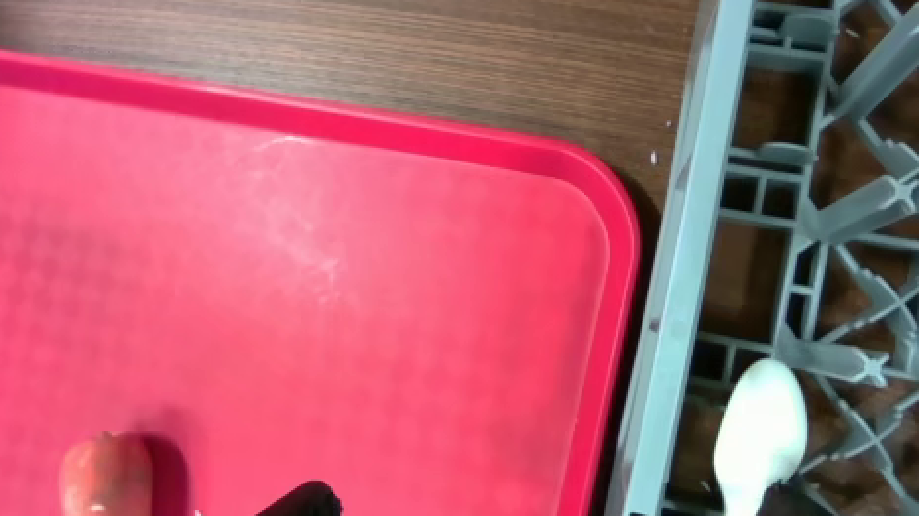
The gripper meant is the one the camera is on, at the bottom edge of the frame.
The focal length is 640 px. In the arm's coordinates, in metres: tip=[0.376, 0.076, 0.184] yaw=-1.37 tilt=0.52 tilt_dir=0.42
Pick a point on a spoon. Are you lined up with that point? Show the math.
Spoon: at (760, 446)
Going straight down, the gripper lands at: (600, 395)
Offset right in the image ≈ 0.058 m
Offset up in the image ≈ -0.012 m
Image right, in the arm's axes = (cos(yaw), sin(yaw)) = (cos(-1.37), sin(-1.37)) = (0.199, -0.980)
Image up, in the arm's axes = (-sin(yaw), cos(yaw)) = (0.980, 0.199)
Move = offset right · image right + offset up · image up = 0.058 · (0.199, -0.980) + (-0.012) · (0.980, 0.199) = (0.000, -0.059) m
New position = tip + move = (0.376, 0.076) + (0.000, -0.059) = (0.376, 0.017) m
Distance to move = √(0.000² + (-0.059)²) = 0.059 m
Lined up (within 0.02 m)? 0.059 ≥ 0.02, so no
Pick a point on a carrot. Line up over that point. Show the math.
Carrot: at (105, 475)
Going straight down, the gripper lands at: (600, 395)
Offset right in the image ≈ -0.225 m
Offset up in the image ≈ -0.040 m
Image right, in the arm's axes = (cos(yaw), sin(yaw)) = (cos(-1.37), sin(-1.37)) = (0.199, -0.980)
Image up, in the arm's axes = (-sin(yaw), cos(yaw)) = (0.980, 0.199)
Move = offset right · image right + offset up · image up = -0.225 · (0.199, -0.980) + (-0.040) · (0.980, 0.199) = (-0.084, 0.213) m
New position = tip + move = (0.376, 0.076) + (-0.084, 0.213) = (0.292, 0.289) m
Distance to move = √((-0.084)² + 0.213²) = 0.229 m
Already lined up (within 0.02 m)? 0.229 ≥ 0.02, so no
